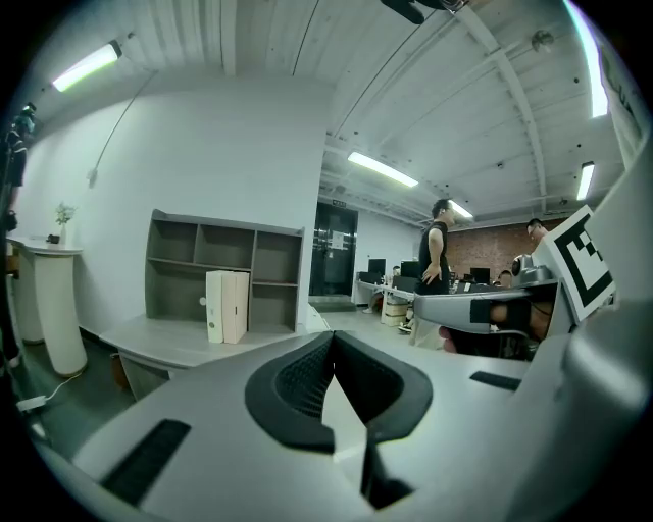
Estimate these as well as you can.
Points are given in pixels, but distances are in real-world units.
[request] distance from the spot at 334,322 to the spot at 361,328?
[reply] Approximately 0.53 m
[request] Check which of the spot at 362,251 and the spot at 351,128 is farther from the camera.
[reply] The spot at 362,251
[request] Depth check: is the spot at 254,312 in front of the spot at 402,214 from the camera's point of view?
[reply] Yep
